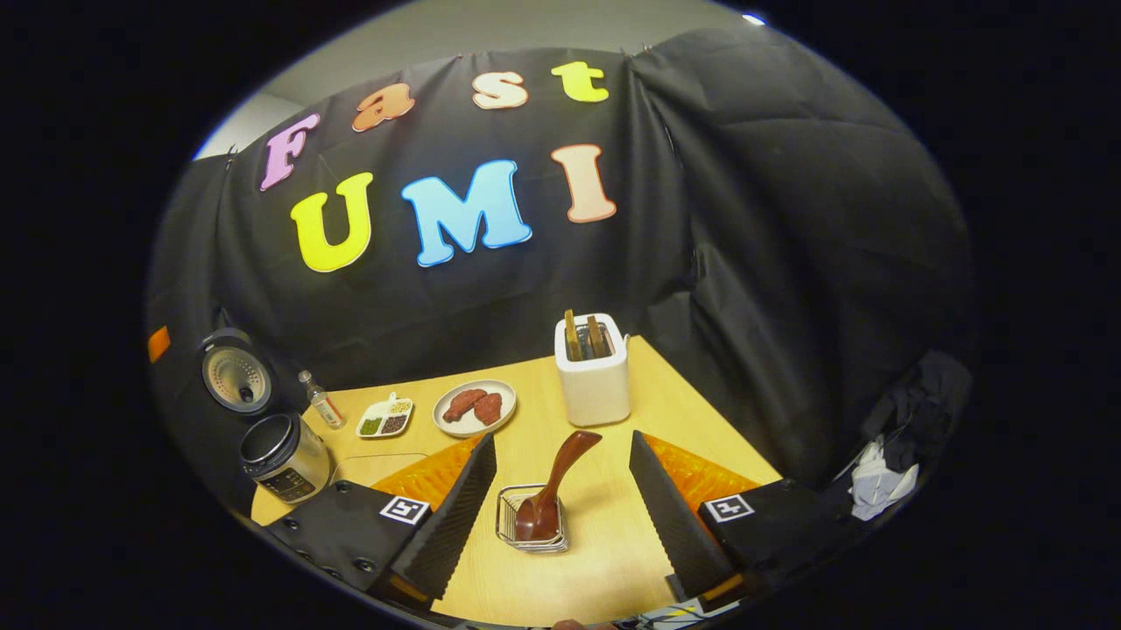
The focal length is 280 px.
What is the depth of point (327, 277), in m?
0.653
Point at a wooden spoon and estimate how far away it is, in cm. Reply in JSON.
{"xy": [552, 490], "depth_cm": 26.6}
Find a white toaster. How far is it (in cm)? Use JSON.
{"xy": [594, 367], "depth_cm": 45.7}
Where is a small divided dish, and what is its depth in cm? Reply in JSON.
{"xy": [385, 417], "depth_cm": 59.1}
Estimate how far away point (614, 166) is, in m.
0.845
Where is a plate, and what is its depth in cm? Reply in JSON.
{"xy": [448, 427], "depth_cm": 55.2}
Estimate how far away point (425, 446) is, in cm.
50.3
